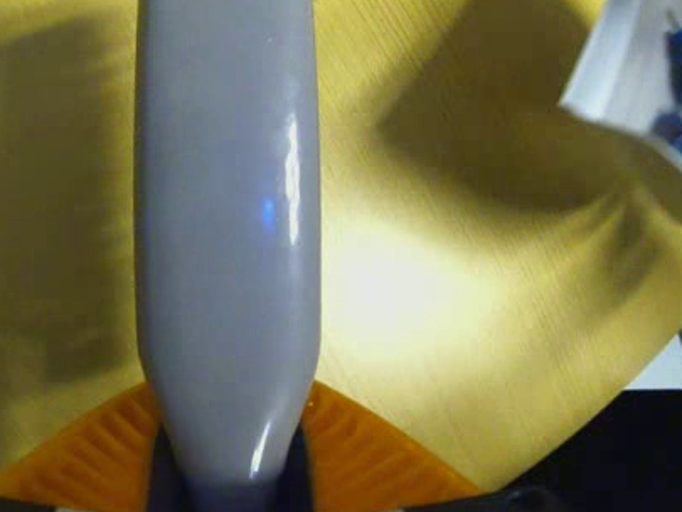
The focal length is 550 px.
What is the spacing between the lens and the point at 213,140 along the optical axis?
85 millimetres

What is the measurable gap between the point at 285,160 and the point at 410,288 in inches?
4.72

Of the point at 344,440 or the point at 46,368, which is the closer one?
the point at 344,440

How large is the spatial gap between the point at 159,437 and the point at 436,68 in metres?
0.18

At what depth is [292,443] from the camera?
0.10 metres

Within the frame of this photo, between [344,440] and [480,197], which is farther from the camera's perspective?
[480,197]

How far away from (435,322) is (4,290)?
0.15 meters

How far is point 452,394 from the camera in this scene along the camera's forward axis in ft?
0.68

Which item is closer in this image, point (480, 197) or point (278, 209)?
point (278, 209)

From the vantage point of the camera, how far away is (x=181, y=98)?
3.29 inches

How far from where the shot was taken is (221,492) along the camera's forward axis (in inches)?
3.63

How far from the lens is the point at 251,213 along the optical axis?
3.46 inches

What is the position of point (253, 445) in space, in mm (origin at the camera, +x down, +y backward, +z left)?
(40, -93, 14)

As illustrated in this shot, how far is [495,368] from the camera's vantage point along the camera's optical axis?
21.6 centimetres

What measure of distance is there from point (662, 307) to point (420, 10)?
217 millimetres

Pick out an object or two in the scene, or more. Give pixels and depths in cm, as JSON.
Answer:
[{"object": "small grey broom", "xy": [226, 160], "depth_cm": 8.6}]

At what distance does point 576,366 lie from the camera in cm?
23.5

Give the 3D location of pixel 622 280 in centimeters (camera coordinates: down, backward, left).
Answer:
(2.1, -24.5, -14.1)
